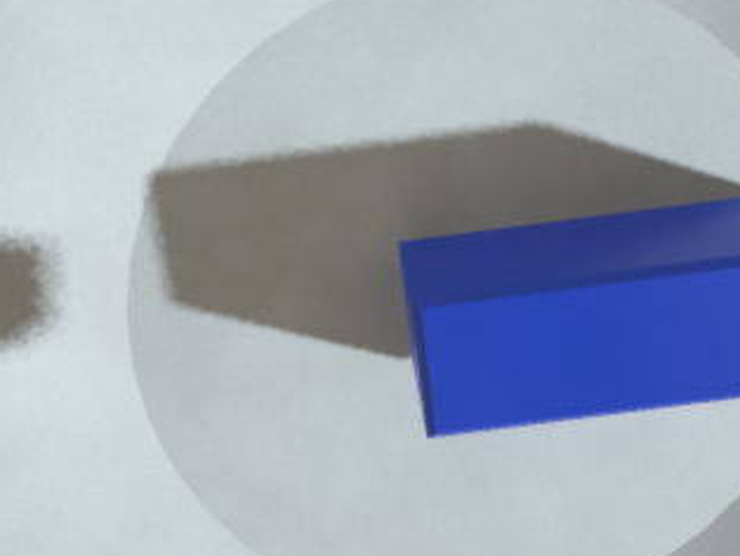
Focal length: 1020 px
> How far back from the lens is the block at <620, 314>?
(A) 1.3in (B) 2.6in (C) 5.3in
C
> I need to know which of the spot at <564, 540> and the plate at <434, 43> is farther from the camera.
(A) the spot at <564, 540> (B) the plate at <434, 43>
A
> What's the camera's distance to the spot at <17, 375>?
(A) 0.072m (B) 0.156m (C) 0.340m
B
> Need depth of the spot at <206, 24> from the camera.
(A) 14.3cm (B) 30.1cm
A
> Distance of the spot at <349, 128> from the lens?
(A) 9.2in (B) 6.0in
B
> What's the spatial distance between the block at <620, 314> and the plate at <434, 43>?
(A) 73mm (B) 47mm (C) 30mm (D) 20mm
B
